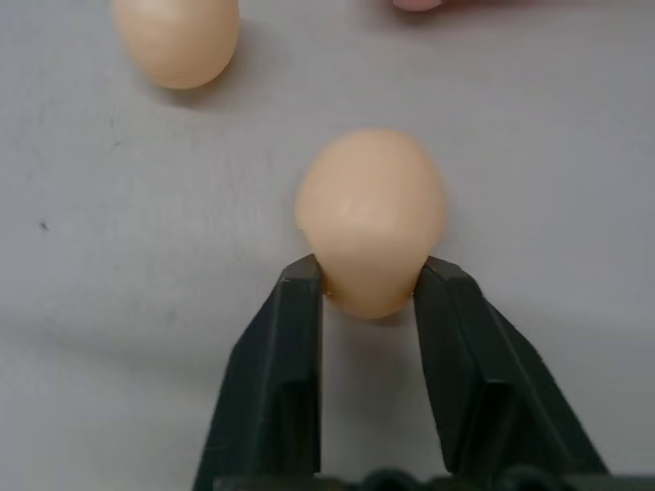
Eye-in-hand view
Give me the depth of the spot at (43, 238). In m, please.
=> 0.121 m
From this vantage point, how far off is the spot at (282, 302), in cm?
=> 7.8 cm
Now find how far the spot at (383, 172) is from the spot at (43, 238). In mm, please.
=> 104 mm
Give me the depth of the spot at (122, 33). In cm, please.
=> 12.3 cm
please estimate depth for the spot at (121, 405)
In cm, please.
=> 10.3 cm
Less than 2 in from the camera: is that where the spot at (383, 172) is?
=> no
